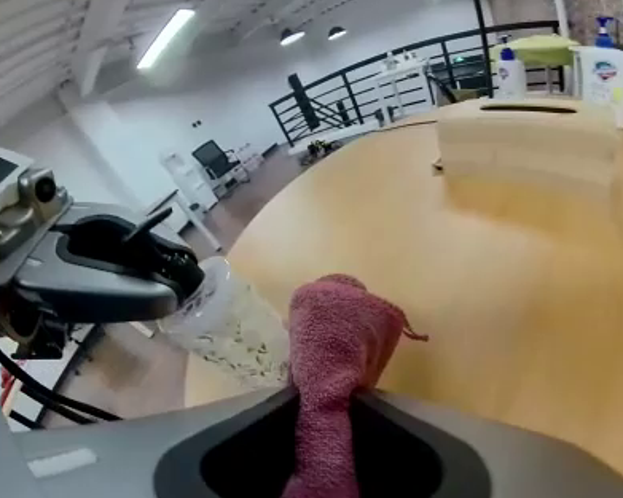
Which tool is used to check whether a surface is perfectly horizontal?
A spirit level
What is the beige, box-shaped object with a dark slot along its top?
A tissue box
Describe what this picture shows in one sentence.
A gripper holds a dark pink cloth over a round wooden table while another robot gripper holds a clear patterned cup, in a large white-walled room.
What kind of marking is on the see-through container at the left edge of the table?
Small dark leaf-like marks
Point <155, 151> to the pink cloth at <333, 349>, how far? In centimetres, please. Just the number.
442.3
